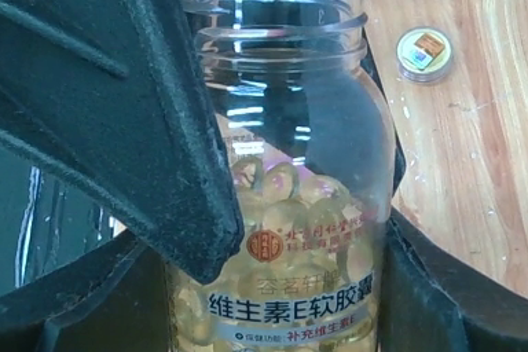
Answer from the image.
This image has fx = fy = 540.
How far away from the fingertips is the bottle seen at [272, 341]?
My estimate: 2.0 inches.
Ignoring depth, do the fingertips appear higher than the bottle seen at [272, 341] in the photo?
Yes.
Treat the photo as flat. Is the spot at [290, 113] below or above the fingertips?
The spot at [290, 113] appears above the fingertips in the photo.
